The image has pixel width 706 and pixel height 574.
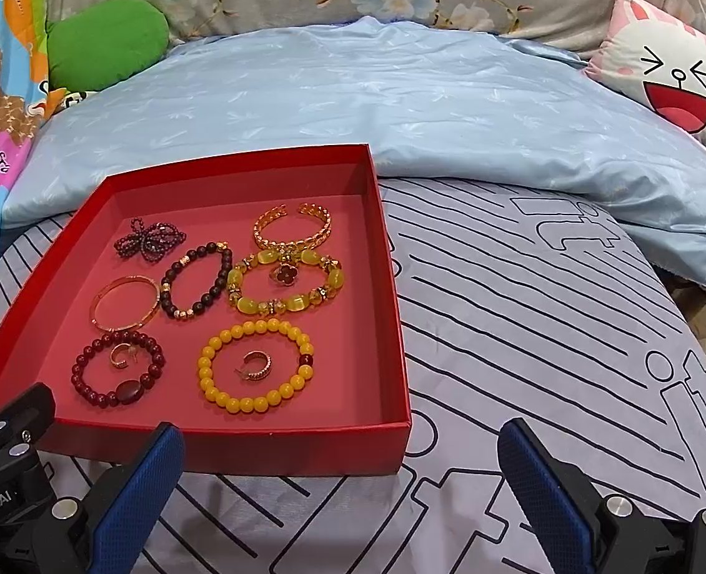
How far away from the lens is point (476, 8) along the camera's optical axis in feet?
2.679

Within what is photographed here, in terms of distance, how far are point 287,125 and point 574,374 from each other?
13.55 inches

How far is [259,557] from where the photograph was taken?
0.431 feet

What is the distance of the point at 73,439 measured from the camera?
0.444 ft

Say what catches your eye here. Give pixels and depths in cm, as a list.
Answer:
- striped sheet (496,336): 21.4 cm
- blue quilt (402,99): 43.7 cm

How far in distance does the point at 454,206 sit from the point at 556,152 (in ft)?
0.491

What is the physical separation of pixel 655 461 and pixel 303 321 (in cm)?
22.3

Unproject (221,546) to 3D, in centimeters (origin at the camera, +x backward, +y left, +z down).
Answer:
(-13.3, 5.7, 11.2)

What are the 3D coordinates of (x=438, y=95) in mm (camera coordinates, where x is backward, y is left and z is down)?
(-455, -112, -251)

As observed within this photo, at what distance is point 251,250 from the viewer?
277 mm

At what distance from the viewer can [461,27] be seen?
0.873 meters

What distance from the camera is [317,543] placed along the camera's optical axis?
13.7 cm

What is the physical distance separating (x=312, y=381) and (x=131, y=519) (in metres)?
0.135

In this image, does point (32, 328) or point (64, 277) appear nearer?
point (32, 328)

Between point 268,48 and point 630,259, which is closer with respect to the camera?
point 630,259

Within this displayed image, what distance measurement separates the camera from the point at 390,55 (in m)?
0.654

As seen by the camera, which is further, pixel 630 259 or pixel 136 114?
pixel 136 114

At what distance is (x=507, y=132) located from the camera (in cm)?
37.2
